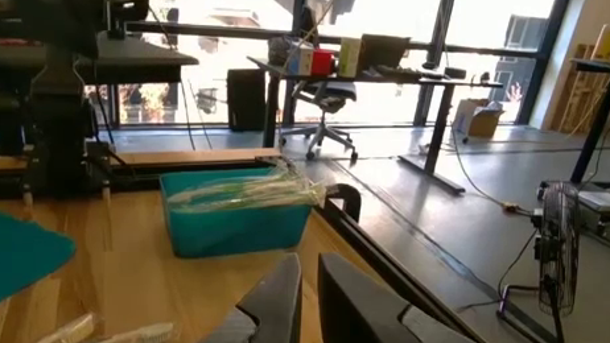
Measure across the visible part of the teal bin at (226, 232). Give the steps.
Physical size ~ 17.7 cm
Opposite edges: (166, 216), (310, 207)
Apparent size = sqrt((310 - 166)**2 + (216 - 207)**2) = 144 px
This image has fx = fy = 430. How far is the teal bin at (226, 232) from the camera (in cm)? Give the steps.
Distance = focal length * physical size / apparent size = 430 * 17.7 / 144 = 52.9 cm
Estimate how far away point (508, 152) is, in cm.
409.4
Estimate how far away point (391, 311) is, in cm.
7.2
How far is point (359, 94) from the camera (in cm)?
401.2
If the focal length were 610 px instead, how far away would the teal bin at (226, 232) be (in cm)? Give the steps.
Distance = focal length * physical size / apparent size = 610 * 17.7 / 144 = 75.0 cm
